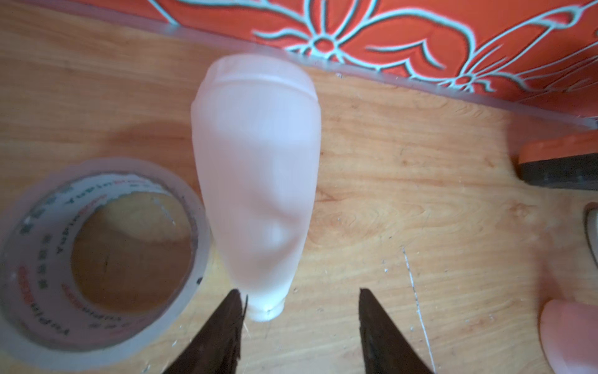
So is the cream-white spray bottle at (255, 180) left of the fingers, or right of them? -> Left
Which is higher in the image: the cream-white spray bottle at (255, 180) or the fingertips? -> The cream-white spray bottle at (255, 180)
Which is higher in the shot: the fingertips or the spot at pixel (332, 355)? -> The fingertips
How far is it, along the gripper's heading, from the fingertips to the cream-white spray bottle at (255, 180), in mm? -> 35 mm
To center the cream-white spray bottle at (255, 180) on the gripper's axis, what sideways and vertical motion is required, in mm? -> 25 mm to the left, 39 mm up
